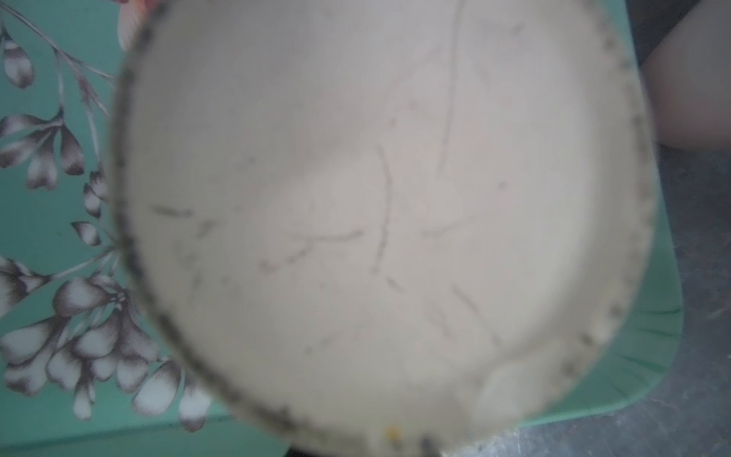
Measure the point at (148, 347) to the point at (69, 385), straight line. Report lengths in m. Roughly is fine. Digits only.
0.04
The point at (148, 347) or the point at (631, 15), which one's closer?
point at (148, 347)
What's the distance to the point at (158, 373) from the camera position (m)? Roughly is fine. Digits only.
0.12
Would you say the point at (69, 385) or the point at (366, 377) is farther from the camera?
point at (69, 385)
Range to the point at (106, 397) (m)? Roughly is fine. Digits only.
0.12
